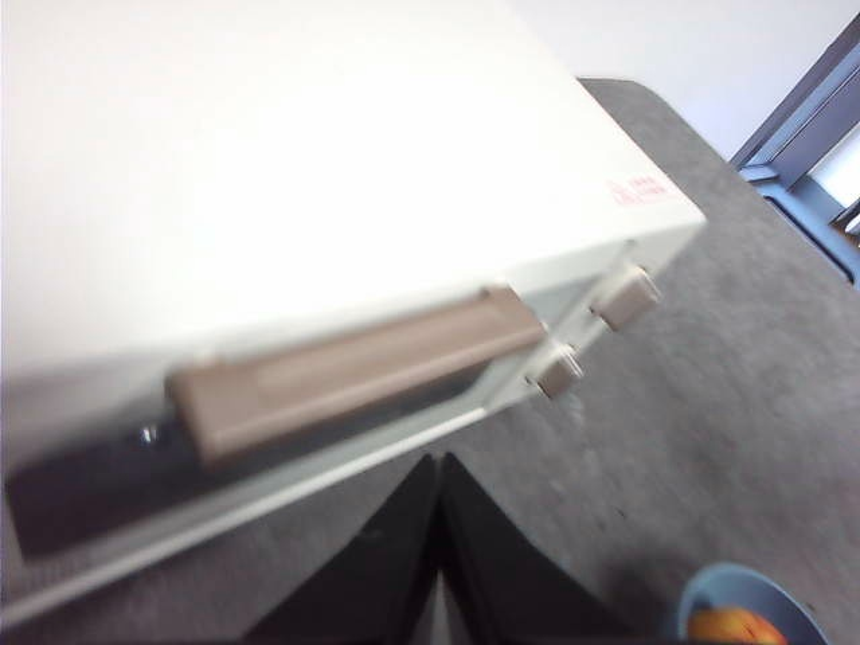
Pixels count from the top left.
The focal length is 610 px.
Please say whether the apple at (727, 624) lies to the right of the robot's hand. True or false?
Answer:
True
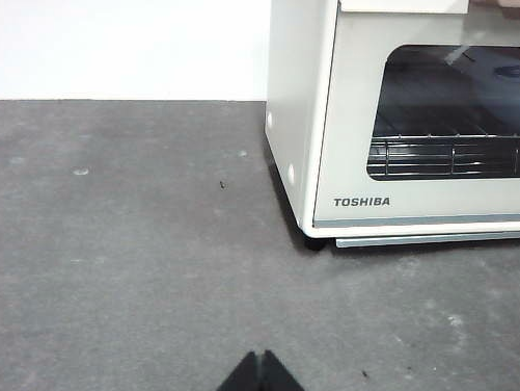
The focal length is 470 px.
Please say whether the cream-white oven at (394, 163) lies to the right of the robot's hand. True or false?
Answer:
True
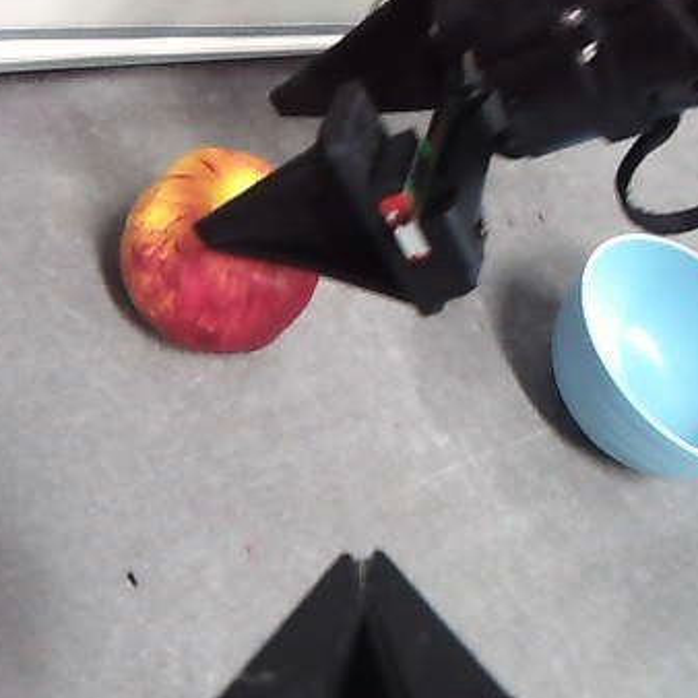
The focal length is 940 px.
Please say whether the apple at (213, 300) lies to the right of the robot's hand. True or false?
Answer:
False
